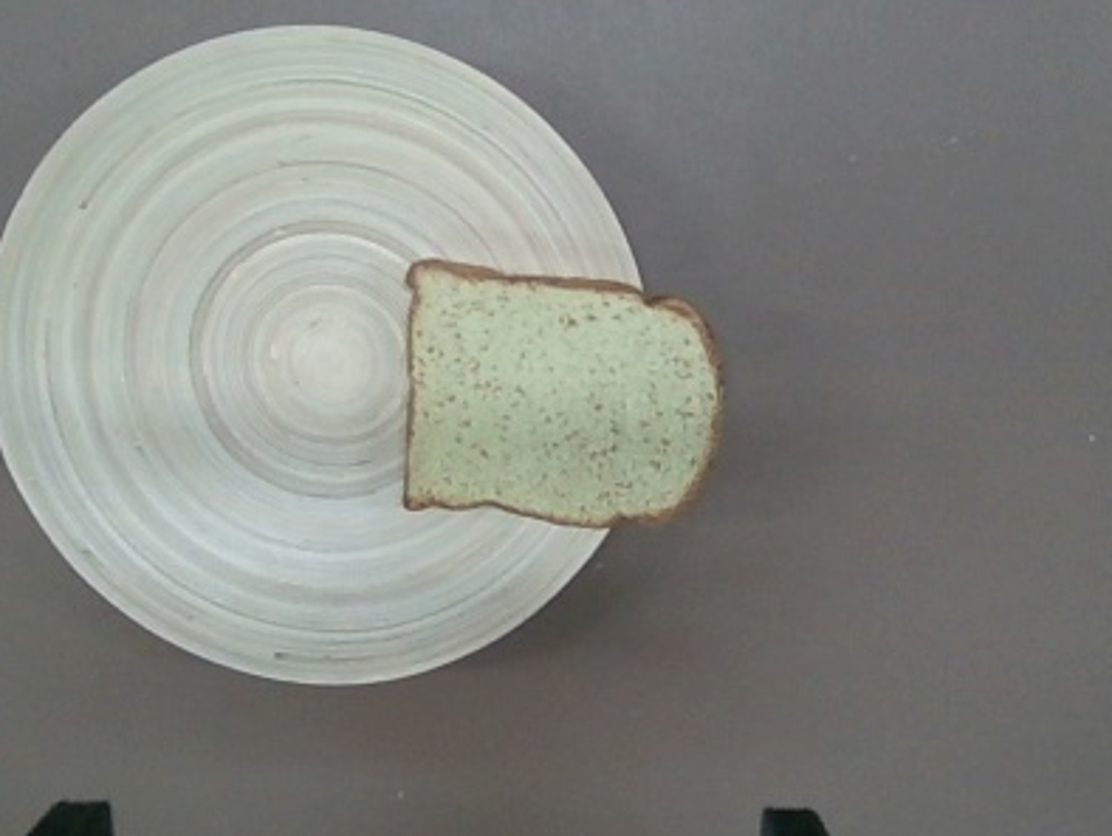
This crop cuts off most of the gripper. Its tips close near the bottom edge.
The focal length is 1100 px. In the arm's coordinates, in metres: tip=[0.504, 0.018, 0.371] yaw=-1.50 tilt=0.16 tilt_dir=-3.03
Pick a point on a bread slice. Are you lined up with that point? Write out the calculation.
Bread slice: pixel (563, 396)
Spot straight below the gripper: (481, 372)
Gap right in the picture: about 0.035 m
Gap up in the picture: about -0.010 m
Picture right, in the arm's axes = (cos(yaw), sin(yaw)) = (cos(-1.50), sin(-1.50)) = (0.071, -0.997)
Picture up, in the arm's axes = (-sin(yaw), cos(yaw)) = (0.997, 0.071)
Move = gap right * picture right + gap up * picture up = 0.035 * (0.071, -0.997) + (-0.010) * (0.997, 0.071) = (-0.007, -0.036) m
New position = tip + move = (0.504, 0.018) + (-0.007, -0.036) = (0.497, -0.018) m
Distance to move = sqrt((-0.007)^2 + (-0.036)^2) = 0.037 m
Lined up (within 0.02 m)? 0.037 >= 0.02, so no
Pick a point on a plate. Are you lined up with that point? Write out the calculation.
Plate: pixel (198, 292)
Spot straight below the gripper: (481, 372)
Gap right in the picture: about -0.131 m
Gap up in the picture: about 0.036 m
Picture right, in the arm's axes = (cos(yaw), sin(yaw)) = (cos(-1.50), sin(-1.50)) = (0.071, -0.997)
Picture up, in the arm's axes = (-sin(yaw), cos(yaw)) = (0.997, 0.071)
Move = gap right * picture right + gap up * picture up = -0.131 * (0.071, -0.997) + 0.036 * (0.997, 0.071) = (0.027, 0.133) m
New position = tip + move = (0.504, 0.018) + (0.027, 0.133) = (0.531, 0.151) m
Distance to move = sqrt(0.027^2 + 0.133^2) = 0.136 m
Lined up (within 0.02 m)? 0.136 >= 0.02, so no
